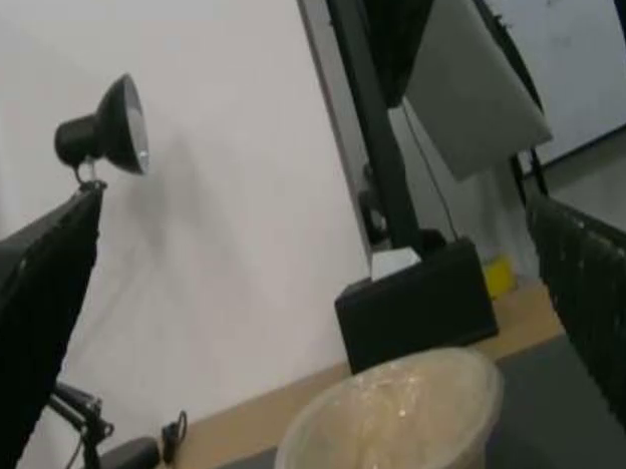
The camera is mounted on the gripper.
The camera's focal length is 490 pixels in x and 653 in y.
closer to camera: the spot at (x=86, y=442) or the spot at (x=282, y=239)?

the spot at (x=86, y=442)

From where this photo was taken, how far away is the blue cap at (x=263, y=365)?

I'd need a view that shows the blue cap, and this one doesn't.

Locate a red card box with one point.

I can't spot any red card box.

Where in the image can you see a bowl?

(x=391, y=435)

